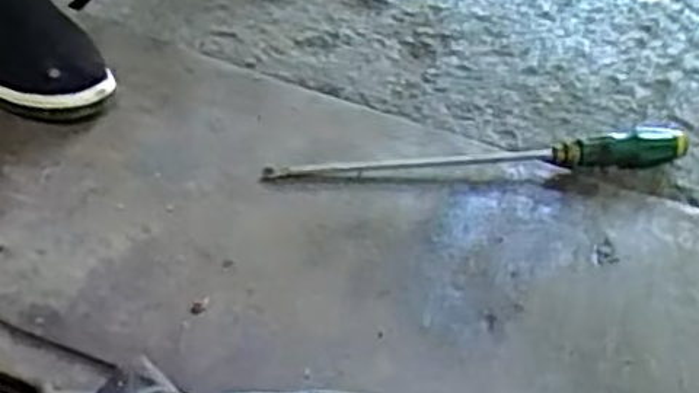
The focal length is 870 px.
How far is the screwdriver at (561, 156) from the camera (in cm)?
76.9
